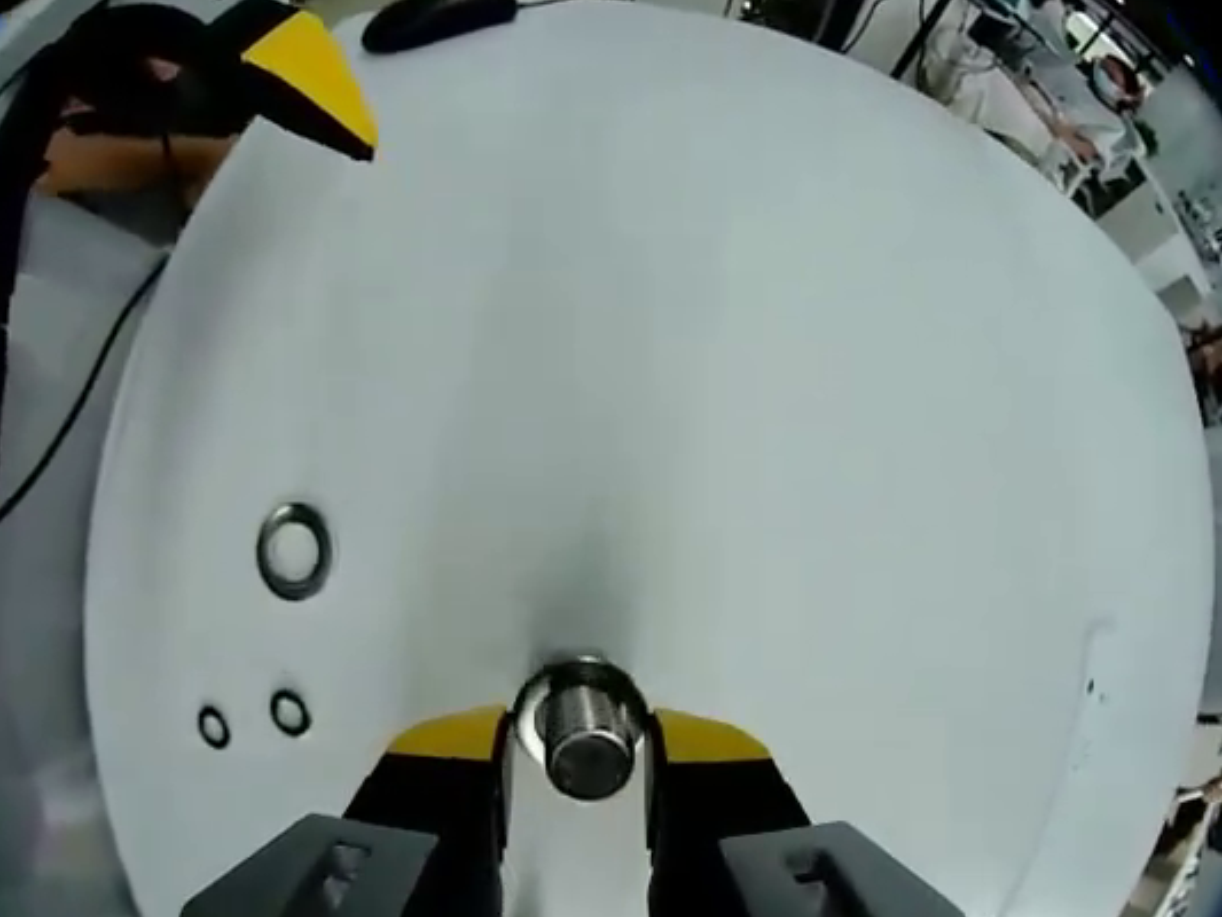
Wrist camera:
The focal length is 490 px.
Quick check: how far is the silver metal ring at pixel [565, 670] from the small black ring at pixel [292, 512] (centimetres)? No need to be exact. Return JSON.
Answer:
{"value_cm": 11}
